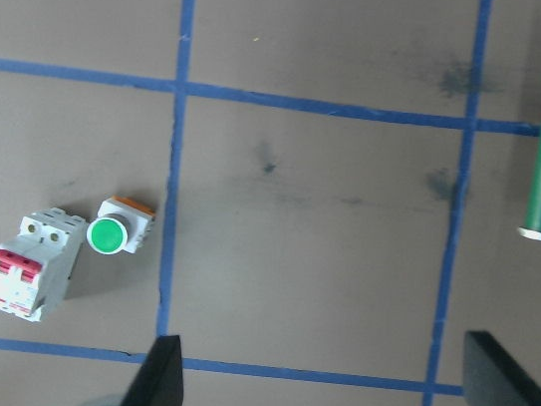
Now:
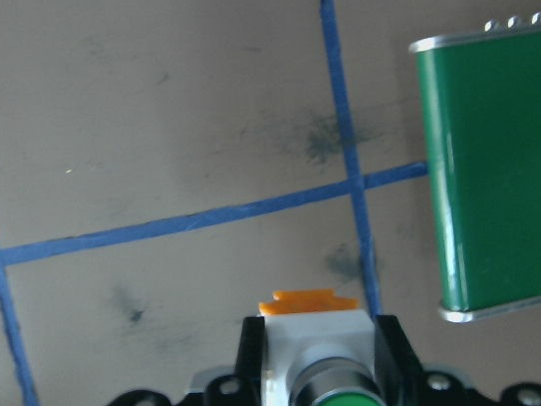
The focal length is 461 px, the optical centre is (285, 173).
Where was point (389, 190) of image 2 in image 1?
[493, 137]
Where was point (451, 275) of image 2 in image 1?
[539, 202]
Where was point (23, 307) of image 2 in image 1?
[189, 132]
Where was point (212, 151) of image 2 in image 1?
[368, 59]
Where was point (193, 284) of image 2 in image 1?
[318, 159]
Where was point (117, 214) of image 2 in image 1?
[281, 84]
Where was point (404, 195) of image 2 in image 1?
[504, 145]
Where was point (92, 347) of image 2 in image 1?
[227, 181]
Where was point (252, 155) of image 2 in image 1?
[396, 73]
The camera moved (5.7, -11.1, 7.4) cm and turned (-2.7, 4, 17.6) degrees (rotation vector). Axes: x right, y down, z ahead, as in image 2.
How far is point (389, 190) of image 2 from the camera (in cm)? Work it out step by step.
Match in image 1: (493, 137)
Lens distortion: small
Corrected for the turn = (493, 137) rotated by (2.7, -4, -17.6) degrees = (434, 61)
Shift in y = 61 - 190 = -129 px
Pixels from centre = 61 - 173 = -112 px
Depth = (focal length · move down - pixels from centre · move ahead) / shift = (461 · (-11.1) - (-112) · 7.4) / (-129) = (-5117.1 - (-828.8)) / (-129) = -4288.3 / (-129) = 33.2 cm
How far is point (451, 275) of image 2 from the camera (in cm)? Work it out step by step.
Match in image 1: (539, 202)
Lens distortion: small
Corrected for the turn = (539, 202) rotated by (2.7, -4, -17.6) degrees = (493, 109)
Shift in y = 109 - 275 = -166 px
Pixels from centre = 109 - 173 = -64 px
Depth = (focal length · move down - pixels from centre · move ahead) / shift = (461 · (-11.1) - (-64) · 7.4) / (-166) = (-5117.1 - (-473.6)) / (-166) = -4643.5 / (-166) = 28.0 cm
